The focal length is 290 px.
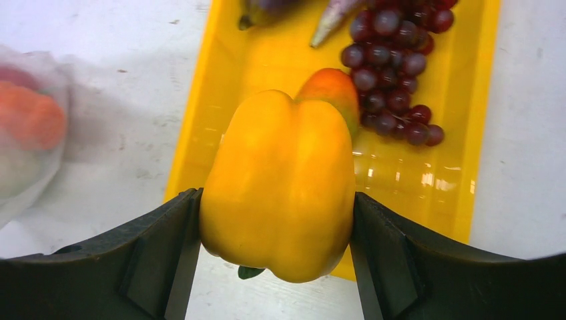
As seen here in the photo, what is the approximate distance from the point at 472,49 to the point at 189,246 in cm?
25.2

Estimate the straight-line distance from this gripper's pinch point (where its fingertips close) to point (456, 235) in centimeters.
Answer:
14.5

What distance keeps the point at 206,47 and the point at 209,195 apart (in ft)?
0.65

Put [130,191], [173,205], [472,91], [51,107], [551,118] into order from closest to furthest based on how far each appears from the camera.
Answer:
1. [173,205]
2. [472,91]
3. [551,118]
4. [51,107]
5. [130,191]

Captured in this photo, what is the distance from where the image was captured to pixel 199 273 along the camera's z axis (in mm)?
308

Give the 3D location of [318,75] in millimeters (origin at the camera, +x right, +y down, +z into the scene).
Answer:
(33, -76, 260)

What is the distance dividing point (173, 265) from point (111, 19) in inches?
15.99

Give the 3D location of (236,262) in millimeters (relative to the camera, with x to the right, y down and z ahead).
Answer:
(-19, 43, 121)

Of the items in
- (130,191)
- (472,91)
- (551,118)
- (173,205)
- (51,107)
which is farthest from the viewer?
(130,191)

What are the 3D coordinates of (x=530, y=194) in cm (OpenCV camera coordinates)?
(21.8, 3.0, 25.0)

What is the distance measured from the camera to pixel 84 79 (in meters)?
0.38

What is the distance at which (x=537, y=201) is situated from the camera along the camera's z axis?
0.814 feet

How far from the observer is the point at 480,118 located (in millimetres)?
211

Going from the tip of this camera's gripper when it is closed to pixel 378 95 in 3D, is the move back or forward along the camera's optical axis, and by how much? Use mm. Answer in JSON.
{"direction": "forward", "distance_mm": 101}

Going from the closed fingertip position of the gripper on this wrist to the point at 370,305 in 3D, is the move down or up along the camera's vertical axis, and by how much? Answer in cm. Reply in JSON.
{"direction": "down", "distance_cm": 3.7}

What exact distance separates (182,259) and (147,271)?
0.03m

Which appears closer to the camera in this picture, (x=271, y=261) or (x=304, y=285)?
(x=271, y=261)

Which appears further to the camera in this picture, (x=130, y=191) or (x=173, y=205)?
(x=130, y=191)

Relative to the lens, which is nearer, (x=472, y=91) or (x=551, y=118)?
(x=472, y=91)

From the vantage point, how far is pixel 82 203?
0.35m

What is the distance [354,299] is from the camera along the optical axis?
270 mm

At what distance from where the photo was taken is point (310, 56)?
310mm

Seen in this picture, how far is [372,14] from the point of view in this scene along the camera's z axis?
0.835 ft

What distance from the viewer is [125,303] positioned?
0.232ft

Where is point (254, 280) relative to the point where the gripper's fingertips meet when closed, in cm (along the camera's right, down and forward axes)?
(-2.4, 10.4, 14.4)

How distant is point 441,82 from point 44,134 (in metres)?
0.40

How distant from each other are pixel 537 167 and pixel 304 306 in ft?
0.81
